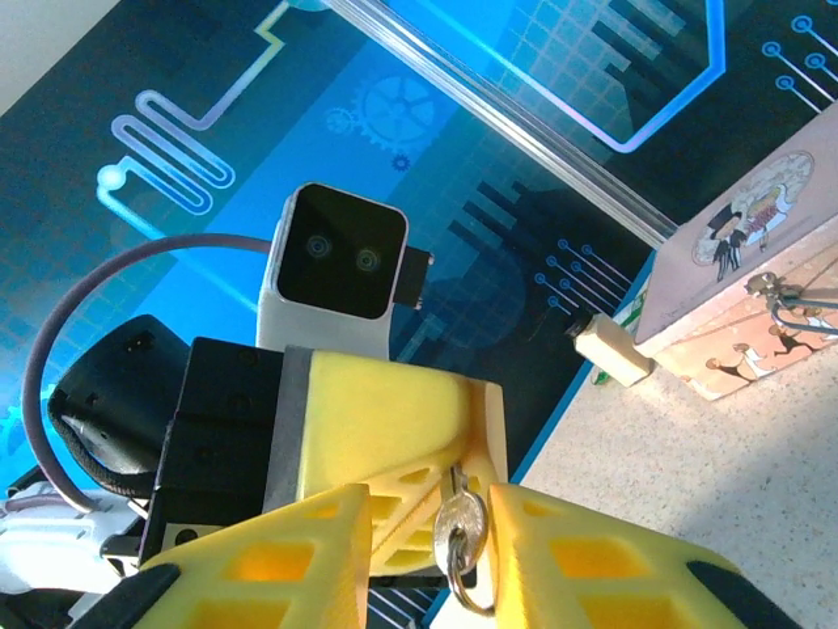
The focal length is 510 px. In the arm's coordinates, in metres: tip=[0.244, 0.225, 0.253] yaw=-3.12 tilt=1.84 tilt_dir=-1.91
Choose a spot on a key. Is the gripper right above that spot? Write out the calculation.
Key: pixel (460, 527)
Going straight down, the gripper lands at: (428, 510)
Offset right in the image ≈ 0.002 m
Offset up in the image ≈ -0.001 m
Image right, in the arm's axes = (cos(yaw), sin(yaw)) = (cos(-3.12), sin(-3.12)) = (-1.000, -0.022)
Image up, in the arm's axes = (-sin(yaw), cos(yaw)) = (0.022, -1.000)
Move = offset right × image right + offset up × image up = 0.002 × (-1.000, -0.022) + (-0.001) × (0.022, -1.000) = (-0.002, 0.001) m
New position = tip + move = (0.244, 0.225) + (-0.002, 0.001) = (0.242, 0.226) m
Length of the move = √((-0.002)² + 0.001²) = 0.002 m
Lined up (within 0.02 m)? 0.002 < 0.02, so yes
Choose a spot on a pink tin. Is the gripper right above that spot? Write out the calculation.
Pink tin: pixel (727, 256)
Going straight down, the gripper lands at: (428, 510)
Offset right in the image ≈ 0.215 m
Offset up in the image ≈ 0.327 m
Image right, in the arm's axes = (cos(yaw), sin(yaw)) = (cos(-3.12), sin(-3.12)) = (-1.000, -0.022)
Image up, in the arm's axes = (-sin(yaw), cos(yaw)) = (0.022, -1.000)
Move = offset right × image right + offset up × image up = 0.215 × (-1.000, -0.022) + 0.327 × (0.022, -1.000) = (-0.208, -0.332) m
New position = tip + move = (0.244, 0.225) + (-0.208, -0.332) = (0.036, -0.107) m
Length of the move = √((-0.208)² + (-0.332)²) = 0.392 m
Lined up (within 0.02 m)? 0.392 ≥ 0.02, so no
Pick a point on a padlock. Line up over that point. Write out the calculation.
Padlock: pixel (783, 298)
Going straight down, the gripper lands at: (428, 510)
Offset right in the image ≈ 0.193 m
Offset up in the image ≈ 0.276 m
Image right, in the arm's axes = (cos(yaw), sin(yaw)) = (cos(-3.12), sin(-3.12)) = (-1.000, -0.022)
Image up, in the arm's axes = (-sin(yaw), cos(yaw)) = (0.022, -1.000)
Move = offset right × image right + offset up × image up = 0.193 × (-1.000, -0.022) + 0.276 × (0.022, -1.000) = (-0.187, -0.280) m
New position = tip + move = (0.244, 0.225) + (-0.187, -0.280) = (0.057, -0.055) m
Length of the move = √((-0.187)² + (-0.280)²) = 0.337 m
Lined up before moving (within 0.02 m)? 0.337 ≥ 0.02, so no
